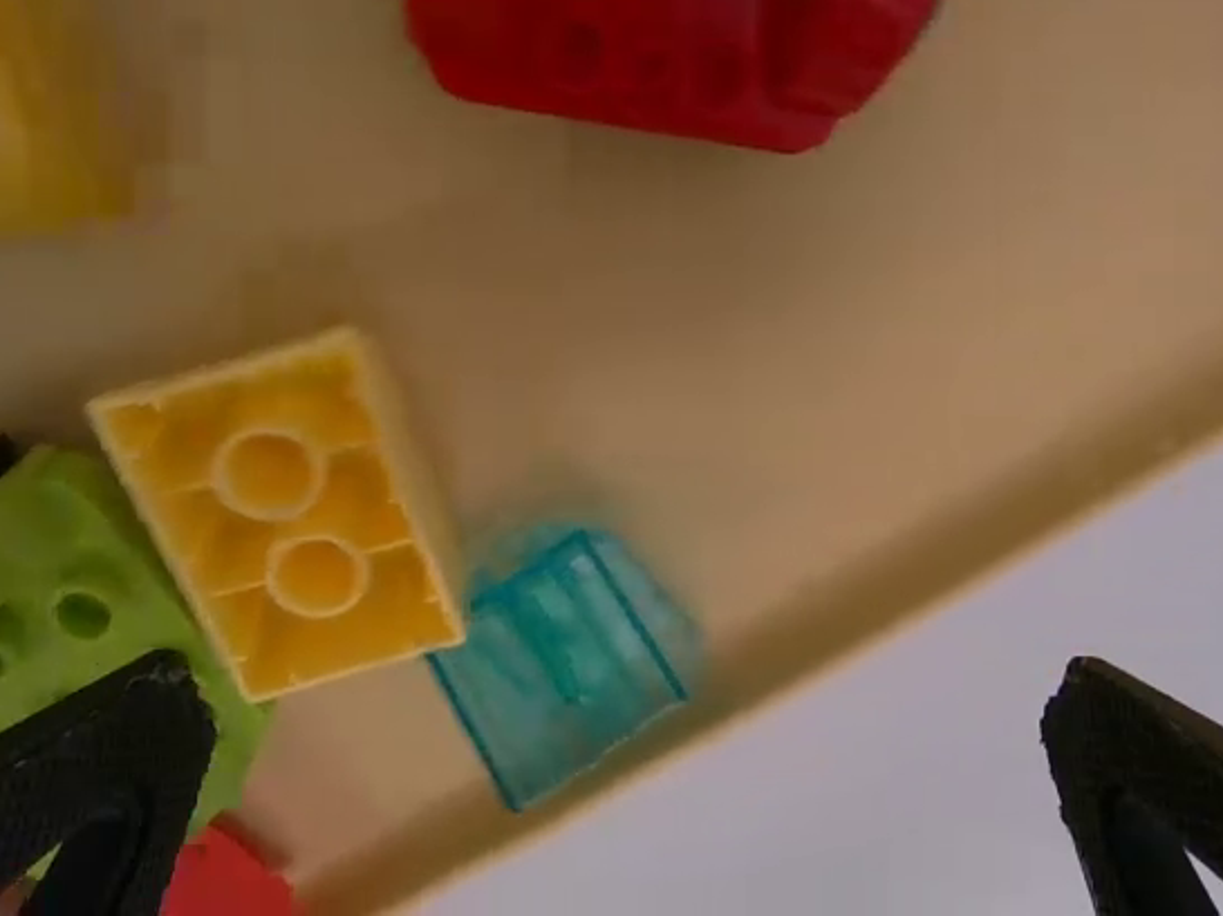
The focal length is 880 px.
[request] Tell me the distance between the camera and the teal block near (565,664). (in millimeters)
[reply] The distance between the camera and the teal block near (565,664) comes out to 133 mm.
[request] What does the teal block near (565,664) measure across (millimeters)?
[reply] The true width of the teal block near (565,664) is 37 mm.
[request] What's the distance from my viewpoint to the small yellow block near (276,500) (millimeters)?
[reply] The camera sees the small yellow block near (276,500) at a depth of 112 mm.
